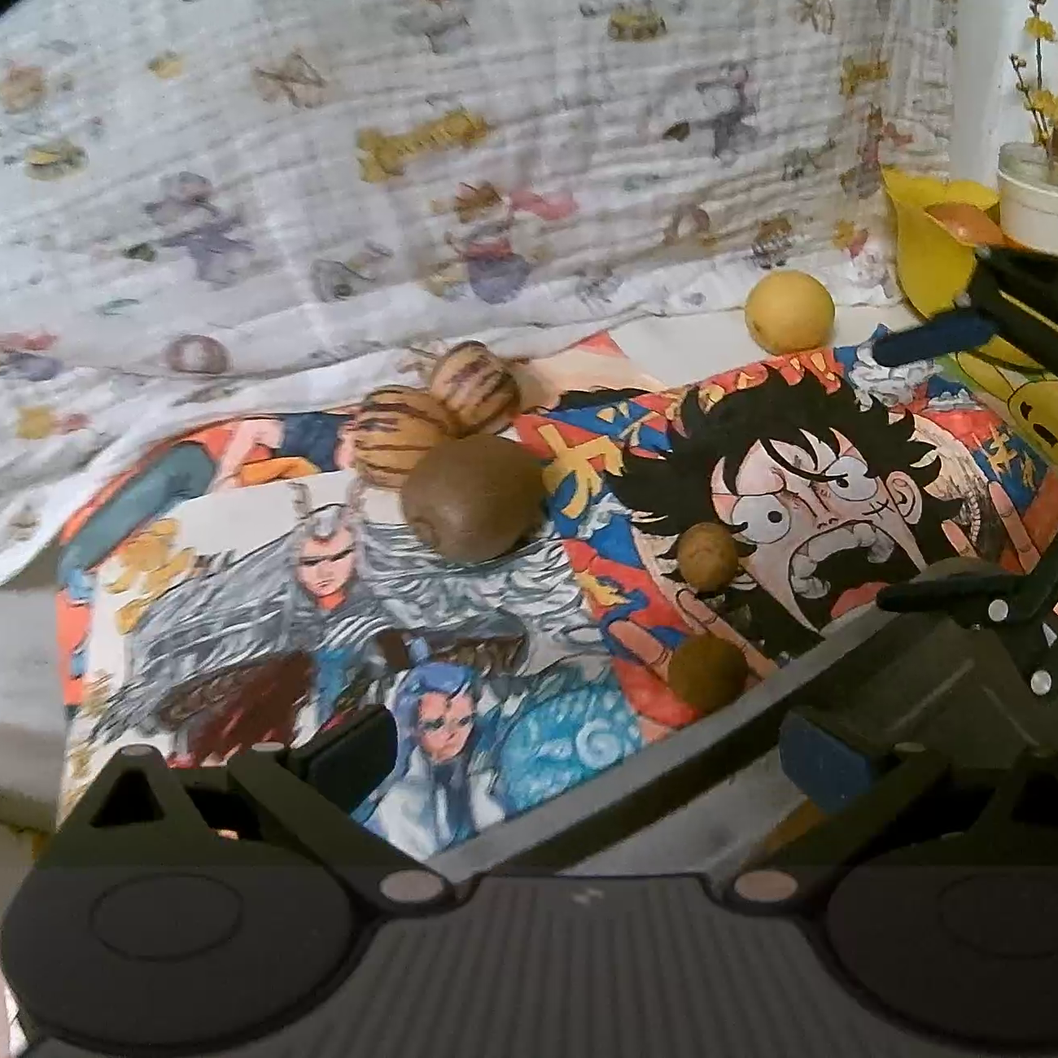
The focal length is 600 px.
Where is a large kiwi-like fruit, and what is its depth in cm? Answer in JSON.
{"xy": [477, 494], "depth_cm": 24.3}
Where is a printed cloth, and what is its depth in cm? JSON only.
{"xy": [178, 196], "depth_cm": 20.6}
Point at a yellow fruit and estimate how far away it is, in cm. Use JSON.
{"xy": [789, 306], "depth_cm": 33.1}
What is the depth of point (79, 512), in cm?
26.9
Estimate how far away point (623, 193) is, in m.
0.311
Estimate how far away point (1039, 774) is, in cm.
7.5
